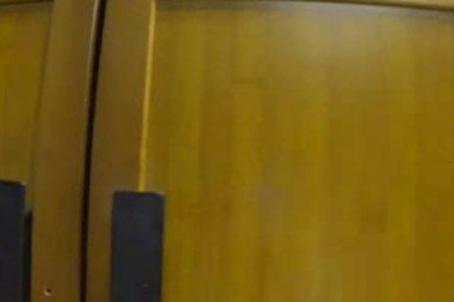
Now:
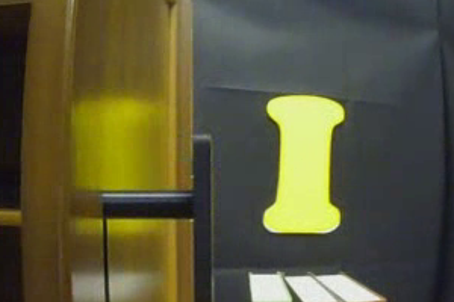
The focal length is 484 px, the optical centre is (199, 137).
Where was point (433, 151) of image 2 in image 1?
out of view
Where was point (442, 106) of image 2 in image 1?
out of view
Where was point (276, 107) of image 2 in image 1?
hidden
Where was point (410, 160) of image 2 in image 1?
out of view
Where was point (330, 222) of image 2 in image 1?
out of view
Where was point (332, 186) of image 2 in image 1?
out of view
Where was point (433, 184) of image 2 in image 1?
out of view
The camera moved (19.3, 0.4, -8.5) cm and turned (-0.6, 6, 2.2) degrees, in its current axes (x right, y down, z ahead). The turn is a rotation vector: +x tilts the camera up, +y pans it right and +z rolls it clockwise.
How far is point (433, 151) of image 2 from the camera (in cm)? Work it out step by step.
Match in image 1: out of view, so can't triangulate
Depth: about 102.2 cm
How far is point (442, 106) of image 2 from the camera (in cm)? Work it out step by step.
Match in image 1: out of view, so can't triangulate
Depth: about 104.1 cm
